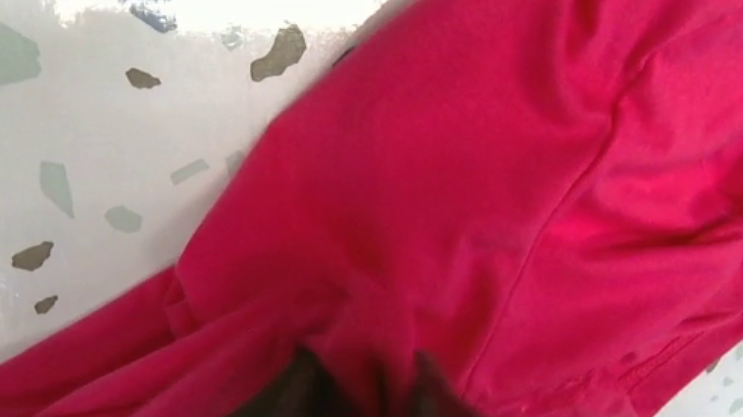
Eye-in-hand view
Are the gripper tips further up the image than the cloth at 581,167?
no

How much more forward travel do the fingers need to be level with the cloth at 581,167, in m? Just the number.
0.06

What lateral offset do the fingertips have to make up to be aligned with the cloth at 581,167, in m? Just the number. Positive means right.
+0.06

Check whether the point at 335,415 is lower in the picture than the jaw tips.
yes

